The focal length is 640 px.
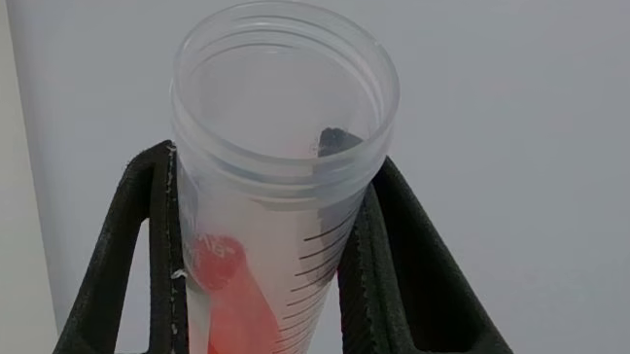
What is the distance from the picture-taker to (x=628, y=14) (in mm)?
364

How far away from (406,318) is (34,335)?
1.105 ft

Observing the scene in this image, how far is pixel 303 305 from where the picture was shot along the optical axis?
0.311 feet

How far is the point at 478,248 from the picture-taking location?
1.208 ft

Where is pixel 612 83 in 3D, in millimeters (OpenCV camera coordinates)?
(154, -49, 364)

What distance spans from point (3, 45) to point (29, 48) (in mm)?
20

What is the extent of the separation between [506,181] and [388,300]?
12.23 inches

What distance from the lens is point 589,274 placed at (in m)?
0.362

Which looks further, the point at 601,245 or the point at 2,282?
the point at 601,245

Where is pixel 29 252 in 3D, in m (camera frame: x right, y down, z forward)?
(-0.173, 0.046, 0.362)

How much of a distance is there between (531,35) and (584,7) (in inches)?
1.15

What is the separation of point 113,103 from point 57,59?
0.050 meters

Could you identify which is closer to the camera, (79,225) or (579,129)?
(579,129)

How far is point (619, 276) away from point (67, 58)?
1.133 feet

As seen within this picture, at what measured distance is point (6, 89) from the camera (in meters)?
0.373

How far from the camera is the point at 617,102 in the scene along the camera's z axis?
36.4 cm

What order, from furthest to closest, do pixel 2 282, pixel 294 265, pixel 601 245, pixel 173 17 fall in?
pixel 173 17 > pixel 601 245 > pixel 2 282 > pixel 294 265

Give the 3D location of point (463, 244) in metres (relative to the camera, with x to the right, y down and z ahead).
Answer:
(0.080, 0.038, 0.369)

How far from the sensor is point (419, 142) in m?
0.373

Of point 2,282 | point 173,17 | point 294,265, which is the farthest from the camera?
point 173,17

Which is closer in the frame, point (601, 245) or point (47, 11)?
point (601, 245)

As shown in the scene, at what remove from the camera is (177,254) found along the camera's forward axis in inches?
3.11

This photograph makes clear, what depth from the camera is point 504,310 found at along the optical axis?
36.6cm
